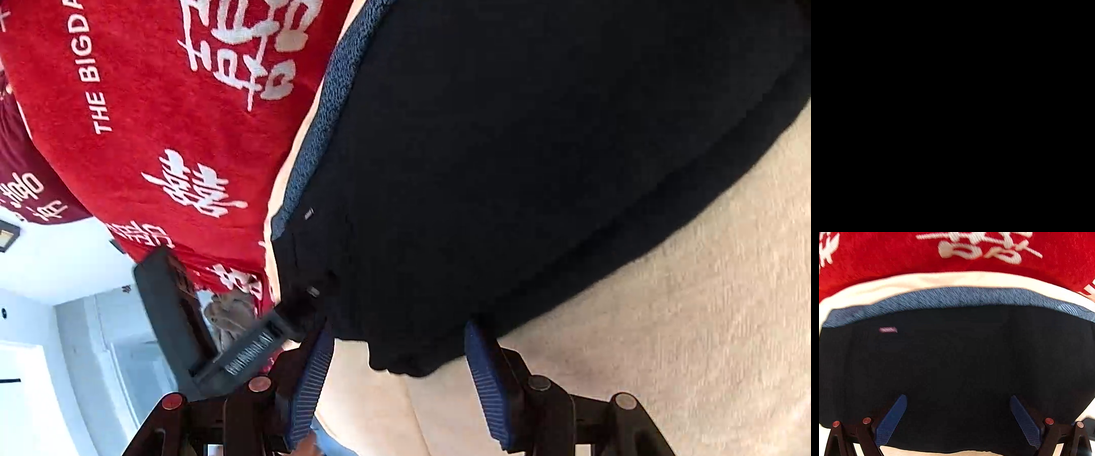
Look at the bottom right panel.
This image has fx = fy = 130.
Question: how far away is the dark pants near (952, 365) from the camera in this shot
Answer: 12.9 cm

Question: From where this photo was taken, how far away is pixel (913, 269)?
Answer: 20.9 cm

Question: Please tell me the depth of pixel (936, 380) as seen from the camera.
Answer: 12.4 cm

Question: How far off is pixel (1009, 388) from whoever took this picture?
Answer: 11.9 cm

Question: From this vantage point, how far off is pixel (981, 384)?
Answer: 12.2 cm

Question: distance camera pixel (985, 304)
Answer: 15.8 cm

